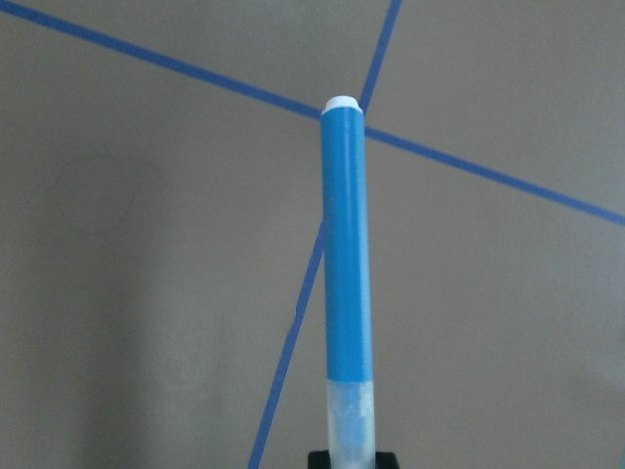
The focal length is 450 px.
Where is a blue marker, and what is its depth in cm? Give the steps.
Pixel: (348, 298)
Edge pixels: (325, 283), (368, 282)
Apparent span = √((368 − 325)² + (283 − 282)²) = 43 px
True span ≈ 1.4 cm
Distance from the camera = focal length × true span / apparent span = 450 × 1.4 / 43 = 14.7 cm
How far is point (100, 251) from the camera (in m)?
0.382
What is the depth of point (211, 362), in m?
0.407
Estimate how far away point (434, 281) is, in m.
0.447
